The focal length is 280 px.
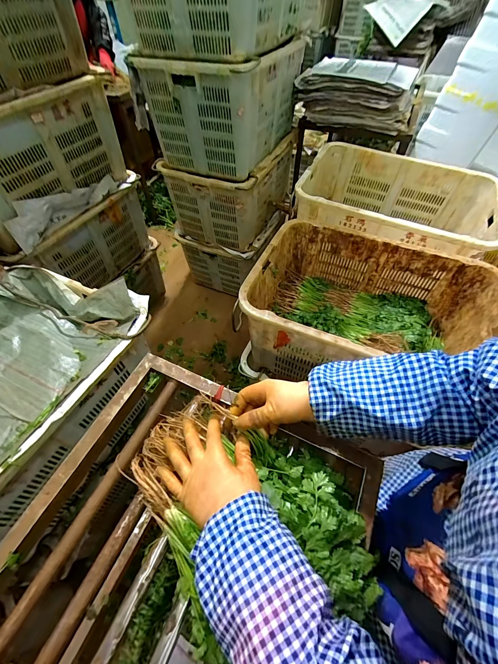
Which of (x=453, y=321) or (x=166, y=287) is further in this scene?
(x=166, y=287)

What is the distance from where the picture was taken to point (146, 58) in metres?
0.910

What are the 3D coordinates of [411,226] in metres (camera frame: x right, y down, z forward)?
(0.513, -0.332, 0.881)

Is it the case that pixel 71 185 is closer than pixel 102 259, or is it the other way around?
pixel 71 185

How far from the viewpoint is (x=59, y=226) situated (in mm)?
988

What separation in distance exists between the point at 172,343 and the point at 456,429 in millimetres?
1373

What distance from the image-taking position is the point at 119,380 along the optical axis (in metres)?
0.754

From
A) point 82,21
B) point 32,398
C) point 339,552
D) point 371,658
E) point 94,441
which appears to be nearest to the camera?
point 371,658

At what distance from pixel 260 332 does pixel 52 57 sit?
1.020 metres

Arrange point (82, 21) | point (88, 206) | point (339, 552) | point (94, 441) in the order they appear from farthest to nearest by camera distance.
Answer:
point (82, 21) → point (88, 206) → point (94, 441) → point (339, 552)

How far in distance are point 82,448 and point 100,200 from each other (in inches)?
40.71

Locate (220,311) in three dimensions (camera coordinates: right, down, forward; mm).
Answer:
(-174, -126, 1680)

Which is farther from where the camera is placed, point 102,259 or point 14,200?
point 102,259

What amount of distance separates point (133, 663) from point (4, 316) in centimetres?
111.7

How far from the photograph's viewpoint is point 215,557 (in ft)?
0.944

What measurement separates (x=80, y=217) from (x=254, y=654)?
4.151 ft

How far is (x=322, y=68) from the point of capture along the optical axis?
3.878ft

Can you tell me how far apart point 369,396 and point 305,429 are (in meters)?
0.139

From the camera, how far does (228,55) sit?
821 millimetres

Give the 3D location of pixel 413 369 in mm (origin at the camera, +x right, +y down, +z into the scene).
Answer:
(205, 46, 348)

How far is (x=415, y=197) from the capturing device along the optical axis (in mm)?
1234

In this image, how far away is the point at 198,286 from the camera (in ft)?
5.803

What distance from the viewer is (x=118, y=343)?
685 millimetres
